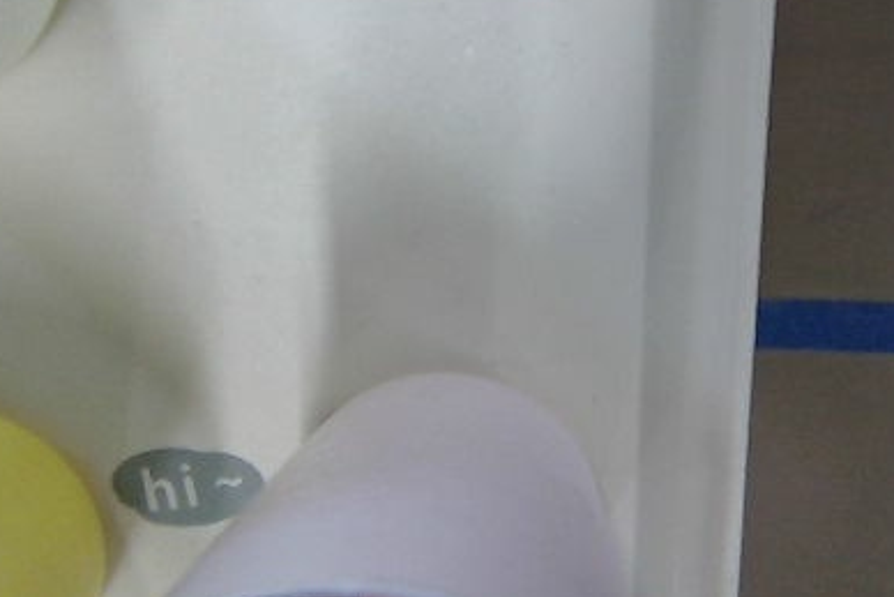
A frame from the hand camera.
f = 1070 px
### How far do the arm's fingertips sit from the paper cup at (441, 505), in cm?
I estimate 3.9 cm.

